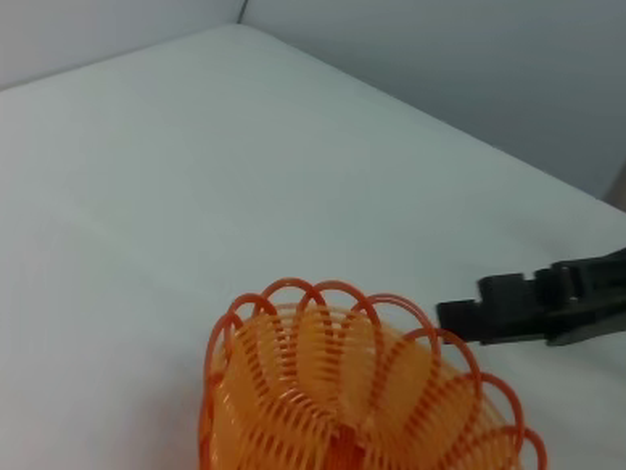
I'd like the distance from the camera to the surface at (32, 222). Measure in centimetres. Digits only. 45.7
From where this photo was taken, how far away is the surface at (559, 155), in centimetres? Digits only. 83.1
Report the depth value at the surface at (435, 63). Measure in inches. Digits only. 32.7
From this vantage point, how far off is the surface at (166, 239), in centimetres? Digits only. 49.1
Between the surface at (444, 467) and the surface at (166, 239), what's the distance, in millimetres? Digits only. 183
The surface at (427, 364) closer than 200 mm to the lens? no
